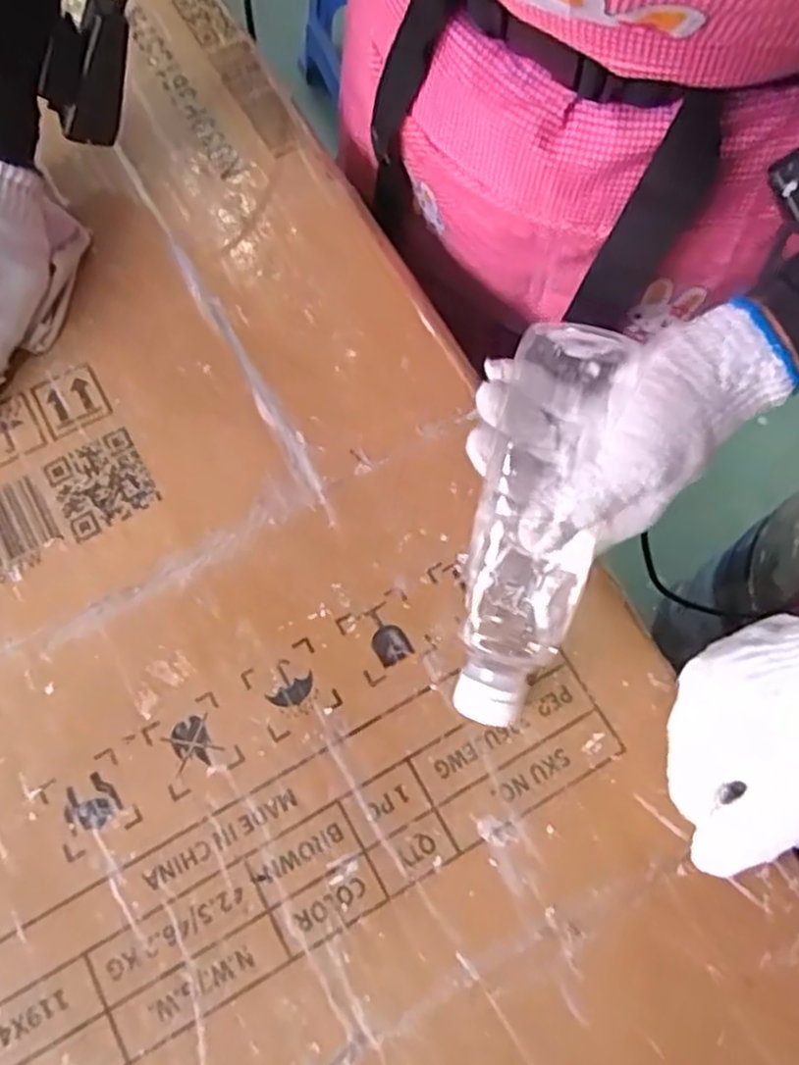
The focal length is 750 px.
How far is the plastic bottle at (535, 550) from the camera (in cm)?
36.3
